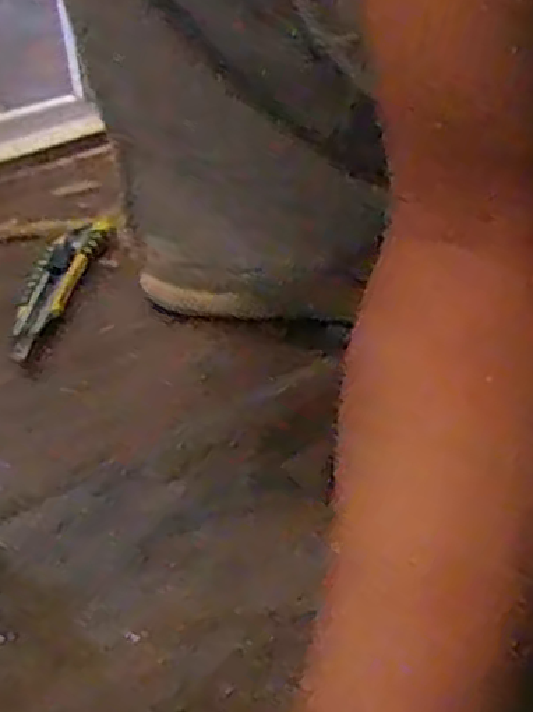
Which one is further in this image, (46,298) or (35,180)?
(35,180)

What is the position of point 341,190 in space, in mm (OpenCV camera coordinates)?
(39, -87, 471)

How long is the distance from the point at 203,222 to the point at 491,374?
23.4cm

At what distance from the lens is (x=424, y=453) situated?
0.921 ft

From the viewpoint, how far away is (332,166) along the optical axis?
456 millimetres

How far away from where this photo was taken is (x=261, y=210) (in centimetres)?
47.4

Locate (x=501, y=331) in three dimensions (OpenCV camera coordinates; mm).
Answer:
(73, -8, 278)

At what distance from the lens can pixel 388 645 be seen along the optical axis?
26.3cm

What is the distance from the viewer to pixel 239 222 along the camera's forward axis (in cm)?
47.8

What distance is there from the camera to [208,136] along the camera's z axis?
0.43 meters

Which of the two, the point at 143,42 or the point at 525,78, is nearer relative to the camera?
the point at 525,78

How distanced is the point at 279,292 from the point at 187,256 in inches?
2.39

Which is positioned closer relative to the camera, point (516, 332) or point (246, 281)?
point (516, 332)

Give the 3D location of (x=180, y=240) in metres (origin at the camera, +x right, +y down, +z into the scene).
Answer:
(-0.046, -0.062, 0.481)

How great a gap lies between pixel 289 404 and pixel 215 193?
15.1cm

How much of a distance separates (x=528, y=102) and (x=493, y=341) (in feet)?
0.23

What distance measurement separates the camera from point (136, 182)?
1.471 ft

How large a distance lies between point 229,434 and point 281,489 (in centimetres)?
5.6

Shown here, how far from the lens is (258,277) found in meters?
0.51

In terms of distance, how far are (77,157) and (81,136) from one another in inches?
1.20

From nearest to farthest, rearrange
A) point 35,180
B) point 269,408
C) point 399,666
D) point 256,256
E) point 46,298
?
1. point 399,666
2. point 256,256
3. point 269,408
4. point 46,298
5. point 35,180

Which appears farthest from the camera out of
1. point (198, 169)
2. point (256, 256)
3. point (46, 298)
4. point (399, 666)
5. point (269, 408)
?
point (46, 298)

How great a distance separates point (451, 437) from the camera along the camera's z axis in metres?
0.28
